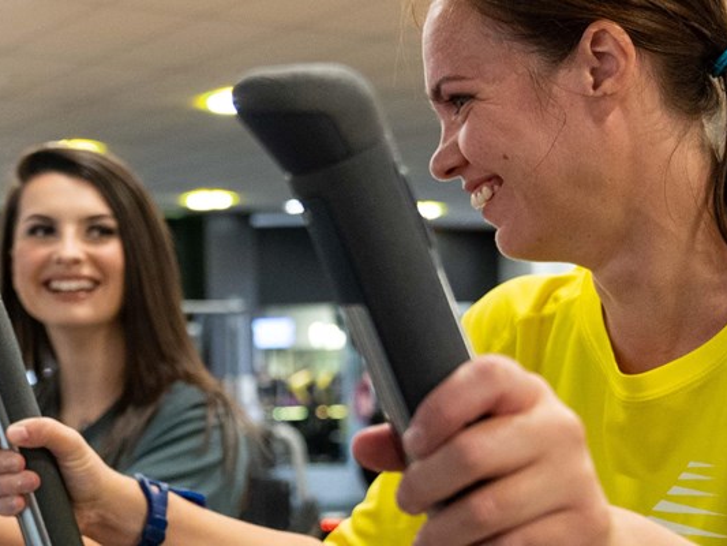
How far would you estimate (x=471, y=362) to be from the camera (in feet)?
1.38

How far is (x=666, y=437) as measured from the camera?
1.03 m

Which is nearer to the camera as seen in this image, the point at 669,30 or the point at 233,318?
the point at 669,30

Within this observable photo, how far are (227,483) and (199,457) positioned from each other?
1.8 inches

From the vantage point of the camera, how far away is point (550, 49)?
855 millimetres

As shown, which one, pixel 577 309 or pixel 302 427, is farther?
pixel 302 427

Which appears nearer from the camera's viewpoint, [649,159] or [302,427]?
[649,159]

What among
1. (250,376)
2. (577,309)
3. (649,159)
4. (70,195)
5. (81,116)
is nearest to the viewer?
(649,159)

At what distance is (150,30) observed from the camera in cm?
555

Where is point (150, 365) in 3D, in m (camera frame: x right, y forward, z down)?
(-0.28, 1.93, 0.12)

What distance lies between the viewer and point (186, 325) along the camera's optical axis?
2.07 meters

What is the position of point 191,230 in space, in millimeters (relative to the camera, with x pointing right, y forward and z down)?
(-1537, 13328, -385)

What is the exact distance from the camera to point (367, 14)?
527 cm

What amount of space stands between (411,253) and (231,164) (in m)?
9.39

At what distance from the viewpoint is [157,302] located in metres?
1.98

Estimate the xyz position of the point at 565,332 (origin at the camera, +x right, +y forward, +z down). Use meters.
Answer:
(0.15, 1.15, 0.04)

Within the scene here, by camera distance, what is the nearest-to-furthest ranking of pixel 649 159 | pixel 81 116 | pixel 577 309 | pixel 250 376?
1. pixel 649 159
2. pixel 577 309
3. pixel 81 116
4. pixel 250 376

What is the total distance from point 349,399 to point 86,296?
10.2m

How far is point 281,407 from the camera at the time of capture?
477 inches

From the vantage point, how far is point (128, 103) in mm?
7109

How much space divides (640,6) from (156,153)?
8046 millimetres

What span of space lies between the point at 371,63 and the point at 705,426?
5.21 meters

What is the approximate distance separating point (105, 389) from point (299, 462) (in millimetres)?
2205
